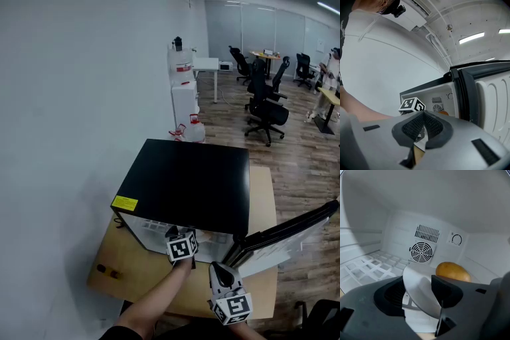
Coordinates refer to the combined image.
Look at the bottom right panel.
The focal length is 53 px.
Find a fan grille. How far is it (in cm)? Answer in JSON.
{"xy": [421, 252], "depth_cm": 18.3}
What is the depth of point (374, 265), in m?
0.109
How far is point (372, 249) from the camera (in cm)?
15.4
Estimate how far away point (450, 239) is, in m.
0.171
